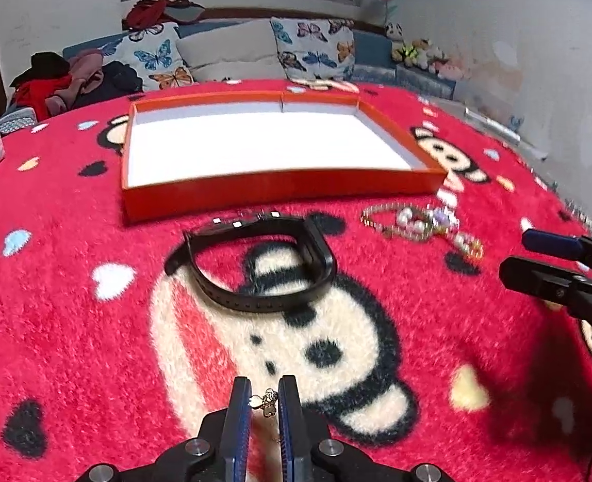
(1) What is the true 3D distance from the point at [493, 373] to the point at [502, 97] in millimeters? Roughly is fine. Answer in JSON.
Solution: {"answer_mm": 2149}
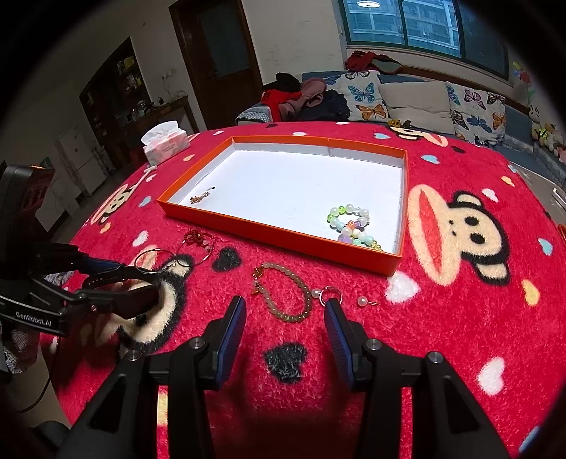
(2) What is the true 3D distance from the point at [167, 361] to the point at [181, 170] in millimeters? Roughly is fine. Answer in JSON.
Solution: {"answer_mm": 418}
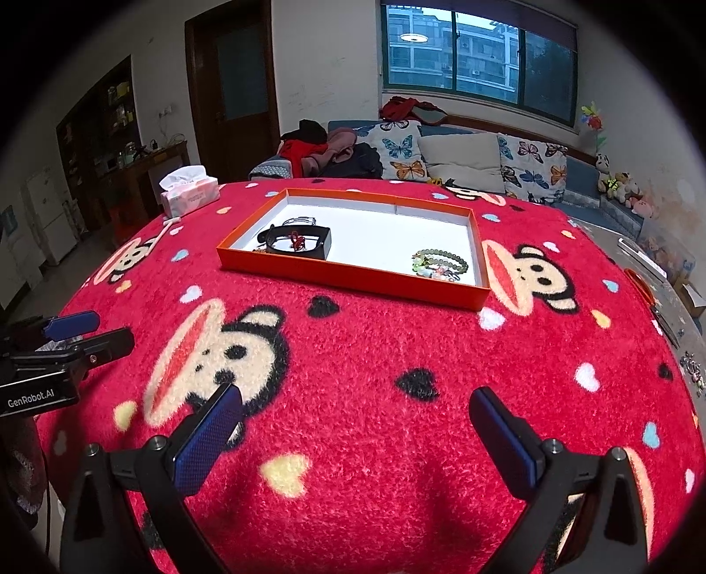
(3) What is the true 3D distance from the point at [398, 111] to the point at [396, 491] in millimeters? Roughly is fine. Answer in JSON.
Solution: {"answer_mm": 2103}
